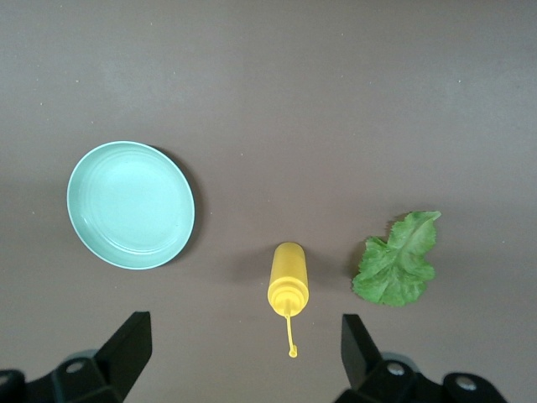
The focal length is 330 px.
**Question:** Suppose someone pokes the green lettuce leaf so it slides left in the picture; does it go away from the centre or toward the centre of the frame?
**Answer:** Toward the centre.

**Question:** If a tool must reach the yellow squeeze bottle at x=288, y=287 from the side facing the green lettuce leaf, is that right or left, from the camera's view?
**Answer:** Right.

**Question:** Is it false that the mint green plate at x=129, y=196 sits right of the photo's centre?
**Answer:** Yes.

